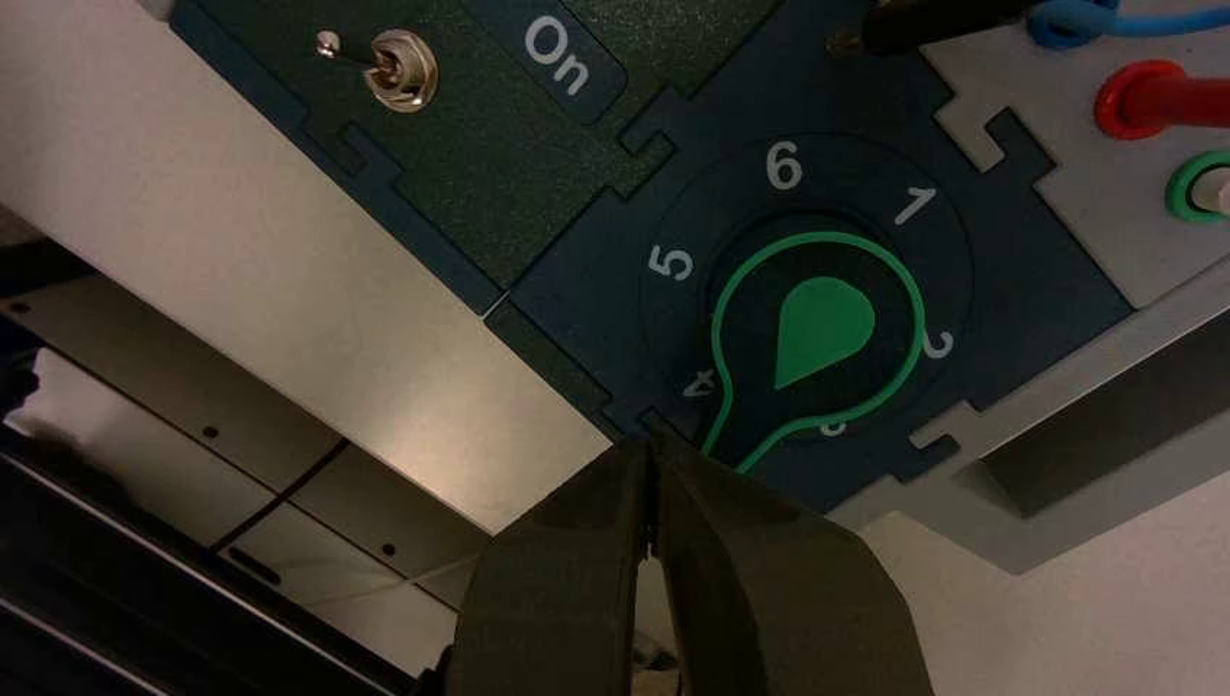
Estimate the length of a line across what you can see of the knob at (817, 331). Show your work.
Actual size: about 4.1 cm
Opposite edges: (718, 375), (917, 288)
Size in pixels = sqrt((917 - 718)^2 + (375 - 288)^2) = 217 px
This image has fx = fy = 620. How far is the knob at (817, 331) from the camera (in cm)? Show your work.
Distance from the camera = focal length * actual size / size in pixels = 620 * 4.1 / 217 = 11.7 cm
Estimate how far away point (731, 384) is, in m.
0.131
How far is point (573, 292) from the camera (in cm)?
15.0
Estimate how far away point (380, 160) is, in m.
0.146
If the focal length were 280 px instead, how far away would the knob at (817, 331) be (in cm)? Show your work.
Distance from the camera = focal length * actual size / size in pixels = 280 * 4.1 / 217 = 5.3 cm
